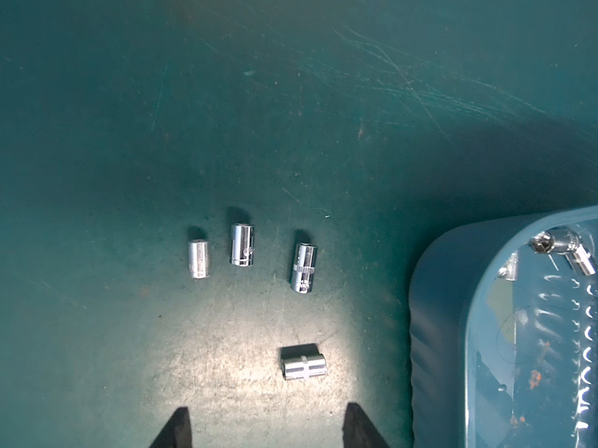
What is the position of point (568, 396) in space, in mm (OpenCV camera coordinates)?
(190, 115, 252)

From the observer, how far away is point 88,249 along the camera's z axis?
160 millimetres

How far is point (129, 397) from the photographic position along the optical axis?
17.5 cm

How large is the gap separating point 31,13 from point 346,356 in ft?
0.79

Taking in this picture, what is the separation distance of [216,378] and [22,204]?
5.35 inches

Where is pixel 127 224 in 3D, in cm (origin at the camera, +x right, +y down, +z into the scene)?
(-9.1, 0.0, 16.3)

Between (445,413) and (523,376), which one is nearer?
(445,413)

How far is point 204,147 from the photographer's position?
0.551 ft

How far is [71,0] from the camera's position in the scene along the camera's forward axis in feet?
0.47

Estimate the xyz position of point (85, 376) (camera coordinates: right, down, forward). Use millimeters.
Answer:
(-117, 78, 168)

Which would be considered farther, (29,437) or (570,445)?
(570,445)

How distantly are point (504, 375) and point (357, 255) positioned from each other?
0.448 ft

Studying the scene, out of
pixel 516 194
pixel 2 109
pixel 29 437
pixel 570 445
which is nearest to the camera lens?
pixel 2 109

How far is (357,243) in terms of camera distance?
0.647ft

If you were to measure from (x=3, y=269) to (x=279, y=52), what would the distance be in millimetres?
178

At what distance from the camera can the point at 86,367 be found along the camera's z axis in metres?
0.17

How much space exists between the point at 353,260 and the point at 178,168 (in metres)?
0.11

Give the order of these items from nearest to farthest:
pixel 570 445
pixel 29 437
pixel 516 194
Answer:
1. pixel 29 437
2. pixel 516 194
3. pixel 570 445

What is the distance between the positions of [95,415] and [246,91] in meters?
0.19

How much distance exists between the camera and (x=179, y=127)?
0.16 metres

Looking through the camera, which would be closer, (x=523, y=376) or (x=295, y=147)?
(x=295, y=147)

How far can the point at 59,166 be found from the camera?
0.497 feet

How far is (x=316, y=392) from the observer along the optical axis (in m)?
0.20
